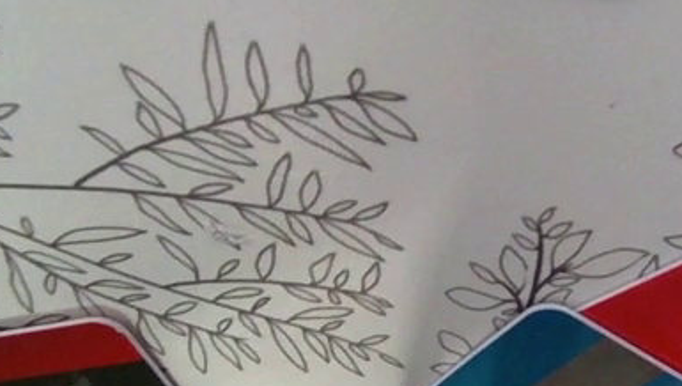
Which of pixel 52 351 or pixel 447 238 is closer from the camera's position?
pixel 447 238

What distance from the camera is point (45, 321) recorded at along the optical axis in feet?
0.294

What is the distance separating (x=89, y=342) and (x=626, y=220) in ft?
0.198

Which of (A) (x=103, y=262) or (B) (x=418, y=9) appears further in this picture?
(A) (x=103, y=262)

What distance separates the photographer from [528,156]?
65 mm

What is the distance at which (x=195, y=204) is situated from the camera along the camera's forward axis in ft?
0.245

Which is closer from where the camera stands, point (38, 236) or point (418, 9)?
point (418, 9)

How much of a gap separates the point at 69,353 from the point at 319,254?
0.035 m

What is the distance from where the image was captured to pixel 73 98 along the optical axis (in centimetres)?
6.9

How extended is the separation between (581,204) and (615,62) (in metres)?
0.015

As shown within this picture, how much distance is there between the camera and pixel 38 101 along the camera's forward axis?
0.231 ft

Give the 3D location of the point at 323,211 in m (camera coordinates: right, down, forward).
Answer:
(-0.001, 0.002, 0.073)

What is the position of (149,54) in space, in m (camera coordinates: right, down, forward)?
(-0.015, -0.011, 0.065)

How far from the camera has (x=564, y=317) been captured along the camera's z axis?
75 millimetres

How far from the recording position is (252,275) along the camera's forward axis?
0.079 meters

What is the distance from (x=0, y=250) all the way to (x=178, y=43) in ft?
0.111

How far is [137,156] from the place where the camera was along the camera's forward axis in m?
0.072

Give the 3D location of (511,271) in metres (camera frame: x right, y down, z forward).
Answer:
(0.017, 0.008, 0.073)

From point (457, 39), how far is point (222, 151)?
0.024 m

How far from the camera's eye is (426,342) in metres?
0.082
